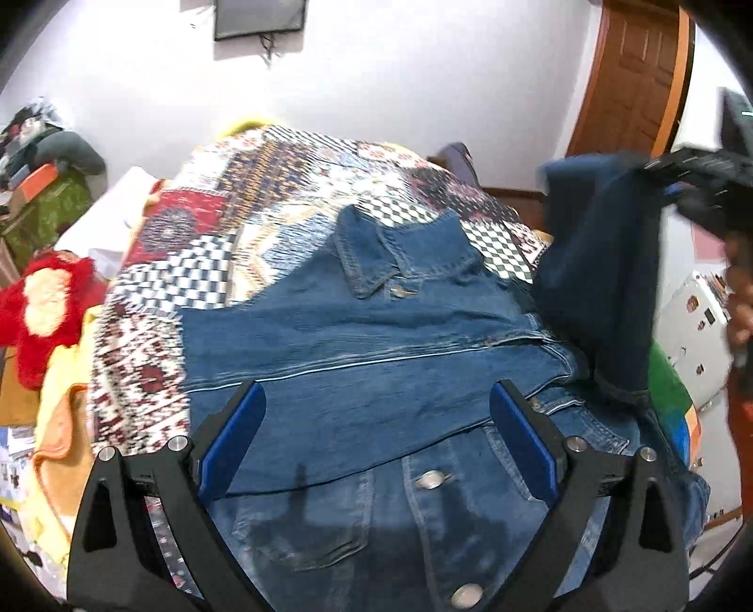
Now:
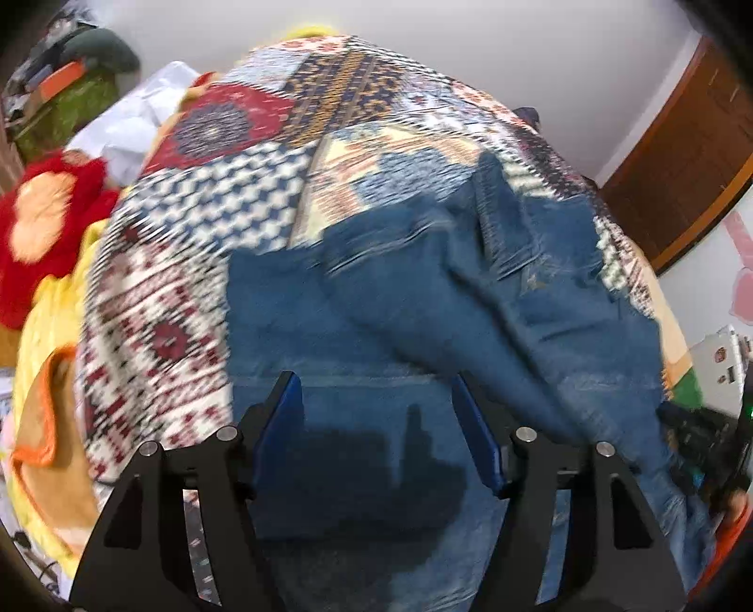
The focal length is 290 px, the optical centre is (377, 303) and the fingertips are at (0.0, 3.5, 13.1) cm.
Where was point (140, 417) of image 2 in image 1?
[132, 432]
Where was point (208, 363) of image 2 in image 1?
[178, 391]
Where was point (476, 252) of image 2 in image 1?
[344, 281]
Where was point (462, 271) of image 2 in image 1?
[334, 297]
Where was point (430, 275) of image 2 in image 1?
[309, 305]
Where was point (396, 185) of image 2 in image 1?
[291, 249]
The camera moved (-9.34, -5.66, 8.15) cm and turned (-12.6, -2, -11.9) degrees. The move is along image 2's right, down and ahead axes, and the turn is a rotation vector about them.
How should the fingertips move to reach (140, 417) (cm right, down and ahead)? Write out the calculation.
Match in image 1: (132, 432)
Lens distortion: large, but it mostly cancels out here
Without the rotation = (132, 432) rotated by (12.6, 2, 11.9) degrees = (147, 313)
Disparity in y = 313 - 417 = -104 px
Pixels from centre = 313 - 303 = 10 px
Depth = (focal length × move down - pixels from centre × move ahead) / disparity = (290 × (-5.66) - 10 × 8.15) / (-104) = (-1641.4 - 81.5) / (-104) = -1722.9 / (-104) = 16.6 cm
Right of the camera ≈ -19.8 cm
Down from the camera ≈ 9.6 cm
Offset = (right, down, depth) - fingertips = (-19.8, 9.6, 16.6) - (0.0, 3.5, 13.1) = (-19.8, 6.1, 3.5) cm
Would closing now pinch that exact spot? no
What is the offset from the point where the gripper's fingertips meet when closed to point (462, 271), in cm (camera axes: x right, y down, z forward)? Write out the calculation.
Match in image 1: (334, 297)
Lens distortion: small
Without the rotation = (334, 297) rotated by (12.6, 2, 11.9) degrees = (352, 224)
Disparity in x = 352 - 462 = -110 px
Pixels from centre = 352 - 377 = -25 px
Depth = (focal length × move right - pixels from centre × move ahead) / disparity = (290 × (-9.34) - (-25) × 8.15) / (-110) = (-2708.6 - (-203.75)) / (-110) = -2504.85 / (-110) = 22.8 cm
Right of the camera ≈ 7.0 cm
Down from the camera ≈ -2.6 cm
Offset = (right, down, depth) - fingertips = (7.0, -2.6, 22.8) - (0.0, 3.5, 13.1) = (7.0, -6.1, 9.7) cm
Would closing now pinch that exact spot? no
